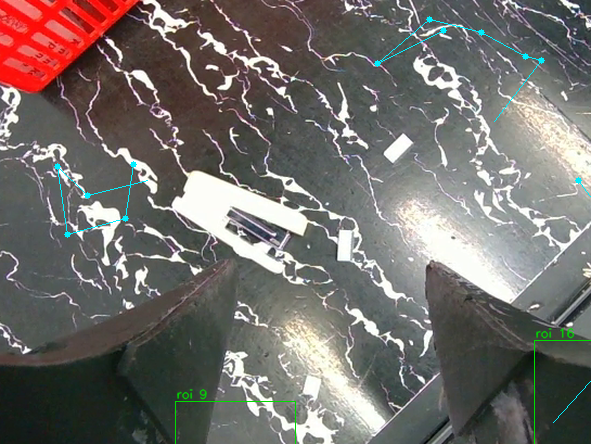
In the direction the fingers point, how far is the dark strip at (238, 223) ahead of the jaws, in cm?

roughly 13.6 centimetres

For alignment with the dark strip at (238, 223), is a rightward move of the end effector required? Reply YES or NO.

NO

